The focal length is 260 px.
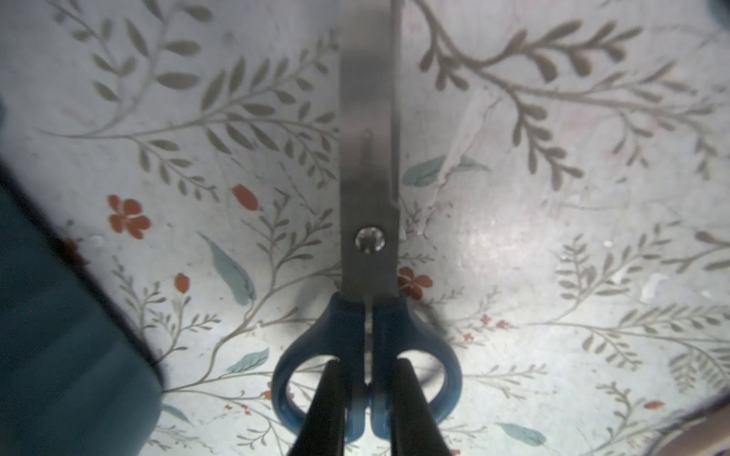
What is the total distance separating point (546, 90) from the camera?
6.3 cm

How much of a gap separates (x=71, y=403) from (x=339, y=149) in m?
0.13

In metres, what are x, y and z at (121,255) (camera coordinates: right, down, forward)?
(-0.095, 0.010, 0.100)

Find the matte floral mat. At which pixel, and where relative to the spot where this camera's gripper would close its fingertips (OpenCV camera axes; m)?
(553,236), offset (0.058, -0.048, -0.017)

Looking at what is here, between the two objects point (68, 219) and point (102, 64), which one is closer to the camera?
point (102, 64)

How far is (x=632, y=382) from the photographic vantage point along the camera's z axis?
9.8cm

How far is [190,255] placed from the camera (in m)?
0.10

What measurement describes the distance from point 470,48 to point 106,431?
0.18 meters

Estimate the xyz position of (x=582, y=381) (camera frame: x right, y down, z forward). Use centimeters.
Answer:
(8.6, 5.7, 10.1)

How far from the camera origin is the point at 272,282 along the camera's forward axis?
9.7cm

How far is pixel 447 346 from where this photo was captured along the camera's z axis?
0.09 m

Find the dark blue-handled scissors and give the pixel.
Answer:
(370, 236)

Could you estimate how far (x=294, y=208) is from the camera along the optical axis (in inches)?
3.29

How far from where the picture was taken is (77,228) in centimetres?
9.7

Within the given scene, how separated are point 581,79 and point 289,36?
0.237ft

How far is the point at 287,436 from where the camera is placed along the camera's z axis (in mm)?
140

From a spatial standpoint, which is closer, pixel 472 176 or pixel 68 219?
pixel 472 176

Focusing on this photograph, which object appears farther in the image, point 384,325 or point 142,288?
point 142,288

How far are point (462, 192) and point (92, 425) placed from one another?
0.16 metres
